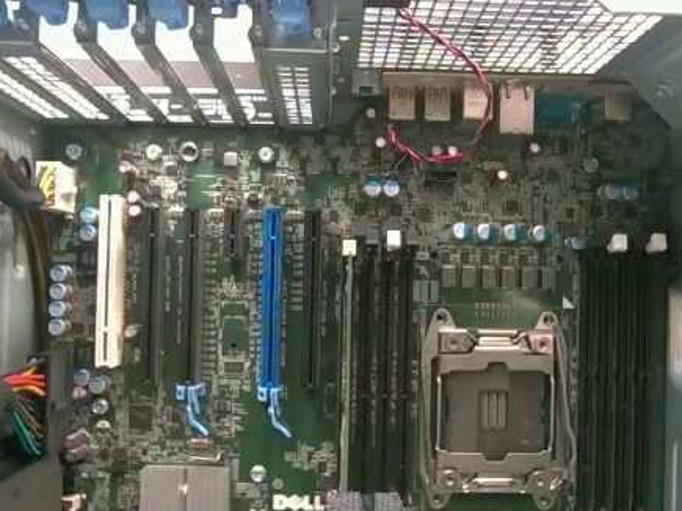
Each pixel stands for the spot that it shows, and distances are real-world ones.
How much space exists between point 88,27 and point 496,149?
205 mm

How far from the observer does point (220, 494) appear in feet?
1.012

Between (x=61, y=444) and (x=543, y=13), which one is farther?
(x=61, y=444)

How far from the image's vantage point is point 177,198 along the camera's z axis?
12.77 inches

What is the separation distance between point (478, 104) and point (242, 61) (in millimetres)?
123

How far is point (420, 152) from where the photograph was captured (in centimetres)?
32.7

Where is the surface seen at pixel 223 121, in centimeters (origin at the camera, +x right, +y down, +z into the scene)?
(-6.0, -6.9, 31.9)

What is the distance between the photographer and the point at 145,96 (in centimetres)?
27.9

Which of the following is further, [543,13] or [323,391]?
[323,391]

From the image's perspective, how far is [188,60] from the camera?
236 millimetres

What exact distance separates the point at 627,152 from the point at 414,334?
15.0cm

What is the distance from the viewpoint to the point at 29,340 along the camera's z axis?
312 millimetres

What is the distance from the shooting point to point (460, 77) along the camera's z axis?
0.983 feet

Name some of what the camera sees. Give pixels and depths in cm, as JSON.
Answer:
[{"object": "CPU socket", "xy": [494, 409], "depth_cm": 31.8}, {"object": "ram", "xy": [347, 369], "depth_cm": 31.7}]

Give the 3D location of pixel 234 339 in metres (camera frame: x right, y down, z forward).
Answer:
(-0.056, 0.044, 0.320)

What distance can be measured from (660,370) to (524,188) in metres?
0.120

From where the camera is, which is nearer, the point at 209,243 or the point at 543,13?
the point at 543,13

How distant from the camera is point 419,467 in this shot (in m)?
0.316
